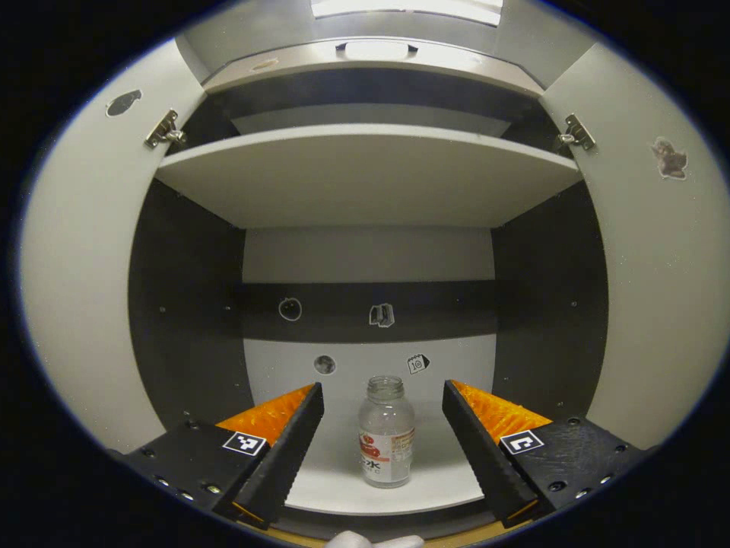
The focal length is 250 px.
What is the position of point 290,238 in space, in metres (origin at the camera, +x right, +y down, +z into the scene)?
(-0.130, -0.070, 0.414)

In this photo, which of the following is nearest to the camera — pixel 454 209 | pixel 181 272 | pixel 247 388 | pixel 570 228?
pixel 570 228

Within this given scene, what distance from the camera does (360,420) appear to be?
0.208m

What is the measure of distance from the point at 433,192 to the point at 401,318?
23.4cm

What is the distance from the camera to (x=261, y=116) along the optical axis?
0.271 m

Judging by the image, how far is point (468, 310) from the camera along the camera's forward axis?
40.4 cm

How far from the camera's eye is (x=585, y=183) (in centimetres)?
16.8

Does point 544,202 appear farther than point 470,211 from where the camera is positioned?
No

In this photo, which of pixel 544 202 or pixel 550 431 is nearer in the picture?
pixel 550 431

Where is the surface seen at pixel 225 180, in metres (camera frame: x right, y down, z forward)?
(-0.160, -0.118, 0.225)

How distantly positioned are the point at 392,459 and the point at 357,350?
8.96 inches

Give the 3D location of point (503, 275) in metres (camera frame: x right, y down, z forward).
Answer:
(0.242, 0.001, 0.382)

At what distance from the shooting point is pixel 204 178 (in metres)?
0.210

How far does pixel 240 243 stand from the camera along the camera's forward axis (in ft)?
1.321

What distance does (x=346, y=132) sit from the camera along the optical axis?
0.170m

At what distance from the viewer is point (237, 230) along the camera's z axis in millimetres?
391

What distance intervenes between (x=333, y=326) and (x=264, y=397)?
221mm

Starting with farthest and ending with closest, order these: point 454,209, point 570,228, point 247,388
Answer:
point 247,388 > point 454,209 > point 570,228

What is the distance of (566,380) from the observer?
19.5 centimetres

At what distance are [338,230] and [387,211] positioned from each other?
0.334 ft

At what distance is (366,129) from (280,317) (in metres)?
0.349

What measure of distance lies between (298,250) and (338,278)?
0.293 feet

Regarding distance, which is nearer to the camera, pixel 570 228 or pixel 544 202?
pixel 570 228
